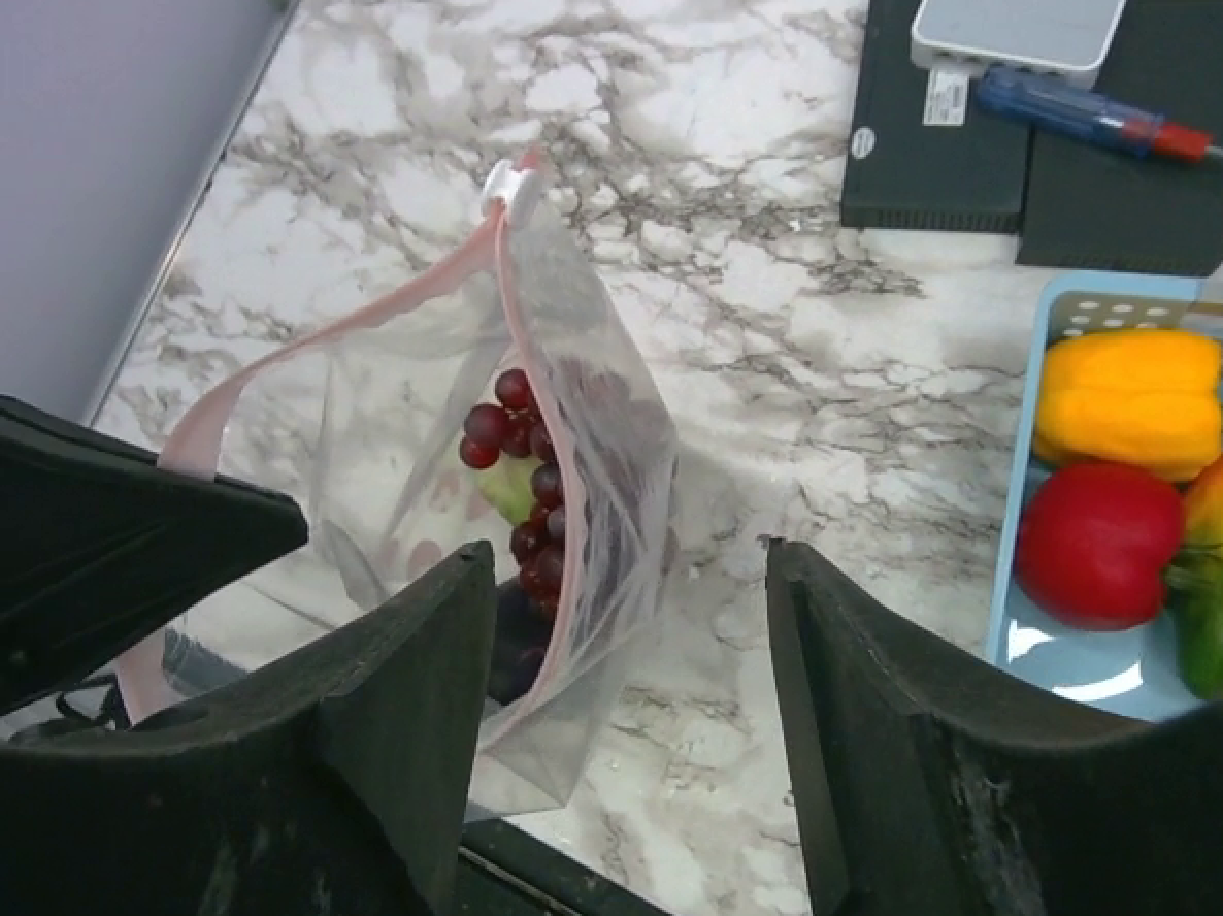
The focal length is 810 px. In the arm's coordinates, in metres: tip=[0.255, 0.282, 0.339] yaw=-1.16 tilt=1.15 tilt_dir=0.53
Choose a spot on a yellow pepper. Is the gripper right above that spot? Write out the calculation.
Yellow pepper: at (1133, 395)
Going straight down, the gripper lands at: (807, 639)
Error right in the picture: about 0.163 m
Error up in the picture: about 0.103 m
Picture right, in the arm's axes = (cos(yaw), sin(yaw)) = (cos(-1.16), sin(-1.16)) = (0.399, -0.917)
Picture up, in the arm's axes = (-sin(yaw), cos(yaw)) = (0.917, 0.399)
Move = error right * picture right + error up * picture up = 0.163 * (0.399, -0.917) + 0.103 * (0.917, 0.399) = (0.159, -0.108) m
Goal = tip + move = (0.255, 0.282) + (0.159, -0.108) = (0.414, 0.174) m
Distance to move = sqrt(0.159^2 + (-0.108)^2) = 0.192 m
Lined up (within 0.02 m)? 0.192 >= 0.02, so no
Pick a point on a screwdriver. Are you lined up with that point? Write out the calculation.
Screwdriver: at (1092, 114)
Going straight down, the gripper lands at: (807, 639)
Error right in the picture: about 0.172 m
Error up in the picture: about 0.268 m
Picture right, in the arm's axes = (cos(yaw), sin(yaw)) = (cos(-1.16), sin(-1.16)) = (0.399, -0.917)
Picture up, in the arm's axes = (-sin(yaw), cos(yaw)) = (0.917, 0.399)
Move = error right * picture right + error up * picture up = 0.172 * (0.399, -0.917) + 0.268 * (0.917, 0.399) = (0.314, -0.051) m
Goal = tip + move = (0.255, 0.282) + (0.314, -0.051) = (0.569, 0.231) m
Distance to move = sqrt(0.314^2 + (-0.051)^2) = 0.318 m
Lined up (within 0.02 m)? 0.318 >= 0.02, so no
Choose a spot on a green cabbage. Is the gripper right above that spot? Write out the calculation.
Green cabbage: at (506, 489)
Going straight down, the gripper lands at: (807, 639)
Error right in the picture: about -0.141 m
Error up in the picture: about 0.076 m
Picture right, in the arm's axes = (cos(yaw), sin(yaw)) = (cos(-1.16), sin(-1.16)) = (0.399, -0.917)
Picture up, in the arm's axes = (-sin(yaw), cos(yaw)) = (0.917, 0.399)
Move = error right * picture right + error up * picture up = -0.141 * (0.399, -0.917) + 0.076 * (0.917, 0.399) = (0.013, 0.160) m
Goal = tip + move = (0.255, 0.282) + (0.013, 0.160) = (0.268, 0.442) m
Distance to move = sqrt(0.013^2 + 0.160^2) = 0.161 m
Lined up (within 0.02 m)? 0.161 >= 0.02, so no
